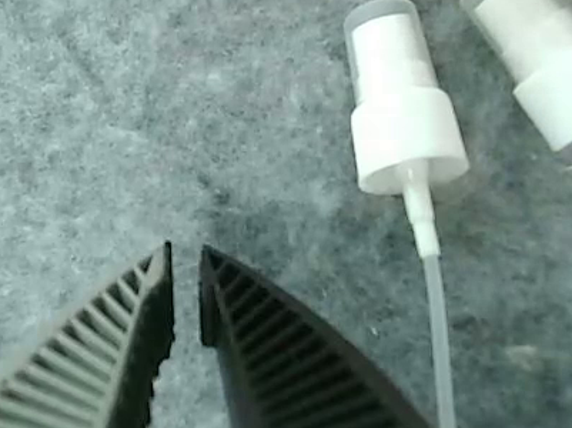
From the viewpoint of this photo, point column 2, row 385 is 91 mm away.
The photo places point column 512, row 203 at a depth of 138 mm.
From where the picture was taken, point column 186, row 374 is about 137 mm away.
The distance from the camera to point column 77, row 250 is 142 mm.
